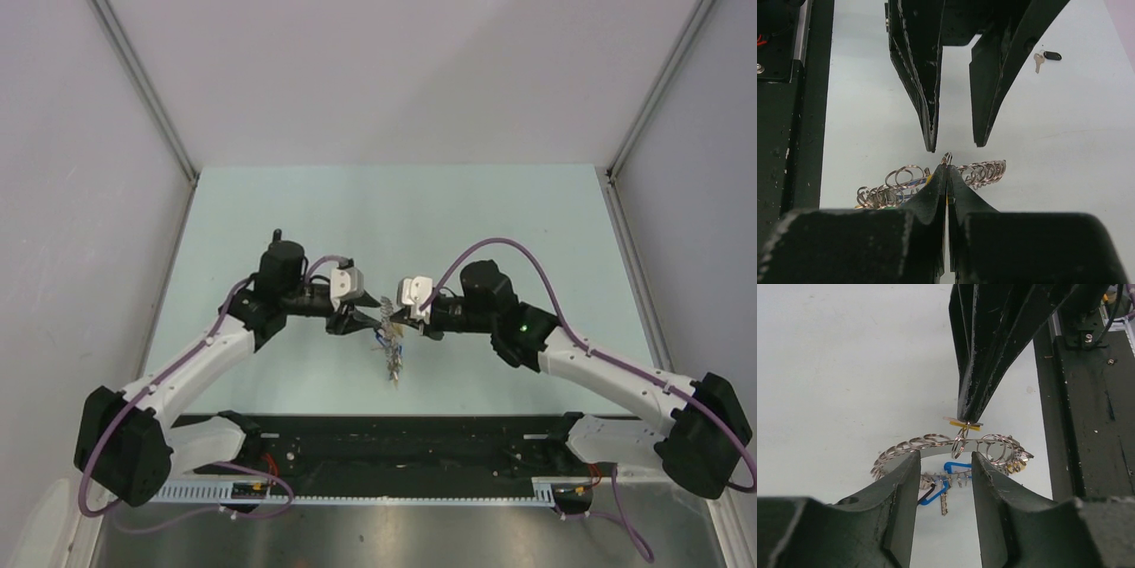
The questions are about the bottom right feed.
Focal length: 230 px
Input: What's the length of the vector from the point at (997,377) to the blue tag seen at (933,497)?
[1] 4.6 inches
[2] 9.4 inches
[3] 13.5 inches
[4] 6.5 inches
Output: 2
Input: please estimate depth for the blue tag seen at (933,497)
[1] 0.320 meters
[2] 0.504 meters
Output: 1
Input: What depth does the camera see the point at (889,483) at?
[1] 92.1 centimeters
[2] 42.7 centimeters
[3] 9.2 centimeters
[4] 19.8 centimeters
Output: 3
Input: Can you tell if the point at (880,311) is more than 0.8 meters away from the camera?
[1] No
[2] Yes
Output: 1
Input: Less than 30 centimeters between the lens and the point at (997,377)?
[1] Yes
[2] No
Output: 1
